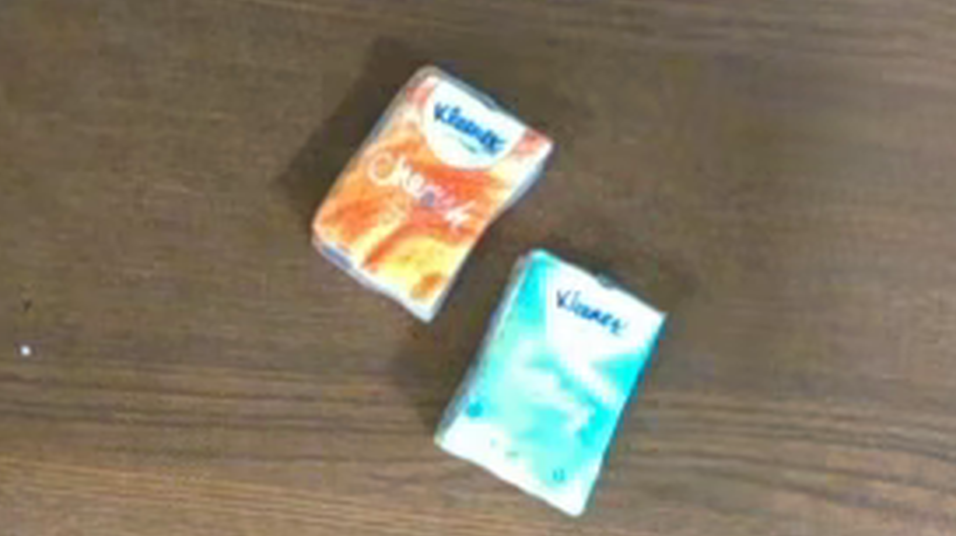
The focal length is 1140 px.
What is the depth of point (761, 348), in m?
0.414
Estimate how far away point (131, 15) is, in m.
0.434
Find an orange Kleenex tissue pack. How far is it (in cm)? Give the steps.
Position in the image: (442, 169)
Edges: (364, 283), (492, 99)
Size in the image = sqrt((492 - 364)^2 + (283 - 99)^2) = 224 px
Actual size ≈ 8.0 cm
Distance from the camera = focal length * actual size / size in the image = 1140 * 8.0 / 224 = 40.7 cm
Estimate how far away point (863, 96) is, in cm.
43.5
